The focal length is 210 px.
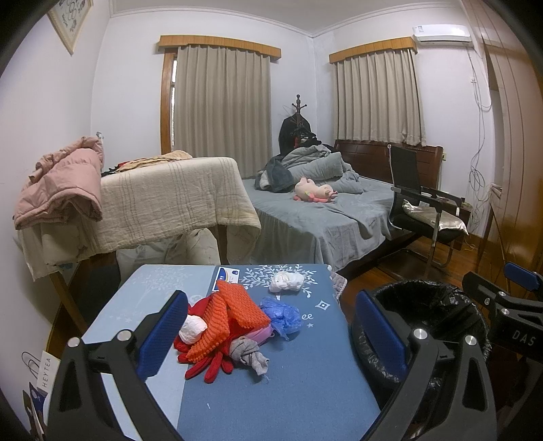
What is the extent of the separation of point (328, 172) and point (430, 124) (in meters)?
1.361

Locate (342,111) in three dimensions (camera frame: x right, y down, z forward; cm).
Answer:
(102.0, -166.4, 249.5)

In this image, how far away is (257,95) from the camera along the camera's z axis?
96.53 inches

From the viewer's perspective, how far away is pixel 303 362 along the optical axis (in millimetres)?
310

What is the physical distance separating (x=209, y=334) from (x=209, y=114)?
8.578 feet

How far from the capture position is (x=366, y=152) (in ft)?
7.714

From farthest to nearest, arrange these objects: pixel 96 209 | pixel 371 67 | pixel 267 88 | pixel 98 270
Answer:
pixel 267 88 → pixel 371 67 → pixel 98 270 → pixel 96 209

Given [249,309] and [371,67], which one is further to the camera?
[371,67]

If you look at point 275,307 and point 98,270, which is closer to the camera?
point 275,307

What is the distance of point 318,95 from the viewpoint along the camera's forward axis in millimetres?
2816

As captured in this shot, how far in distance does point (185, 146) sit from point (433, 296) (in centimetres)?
263.5

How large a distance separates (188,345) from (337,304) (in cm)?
33.9

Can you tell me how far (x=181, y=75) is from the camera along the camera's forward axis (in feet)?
6.163

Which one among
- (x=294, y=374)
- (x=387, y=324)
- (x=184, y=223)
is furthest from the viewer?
(x=184, y=223)

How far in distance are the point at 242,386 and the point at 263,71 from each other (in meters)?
3.240

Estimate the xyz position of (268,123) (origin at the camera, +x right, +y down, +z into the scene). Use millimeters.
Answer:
(-28, -1483, 2671)

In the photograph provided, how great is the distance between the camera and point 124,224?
0.653 m

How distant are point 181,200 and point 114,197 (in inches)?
10.64

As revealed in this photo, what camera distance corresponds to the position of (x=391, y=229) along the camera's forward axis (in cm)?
133.1

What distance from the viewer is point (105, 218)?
23.83 inches

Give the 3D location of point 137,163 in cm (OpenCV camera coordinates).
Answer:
(-60.1, -29.9, 77.0)

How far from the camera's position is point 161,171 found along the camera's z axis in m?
0.685

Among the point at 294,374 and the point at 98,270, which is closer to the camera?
the point at 294,374
